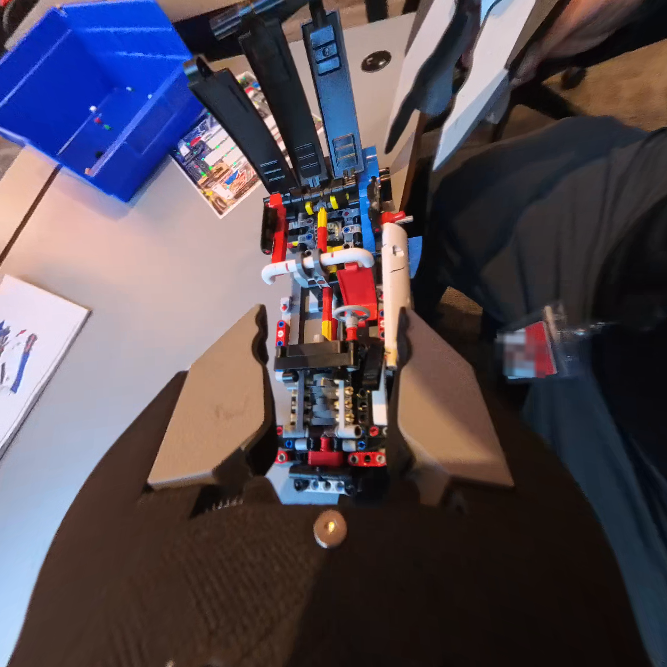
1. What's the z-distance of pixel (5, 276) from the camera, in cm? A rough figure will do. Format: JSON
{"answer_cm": 40}
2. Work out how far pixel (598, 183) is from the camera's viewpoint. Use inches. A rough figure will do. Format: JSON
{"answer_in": 11}
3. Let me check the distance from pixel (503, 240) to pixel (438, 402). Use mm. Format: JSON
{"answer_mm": 308}
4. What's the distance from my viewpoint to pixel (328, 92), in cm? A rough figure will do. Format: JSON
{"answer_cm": 15}
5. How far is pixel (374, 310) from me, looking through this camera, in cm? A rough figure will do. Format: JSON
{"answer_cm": 18}
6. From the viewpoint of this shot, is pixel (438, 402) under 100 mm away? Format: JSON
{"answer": true}
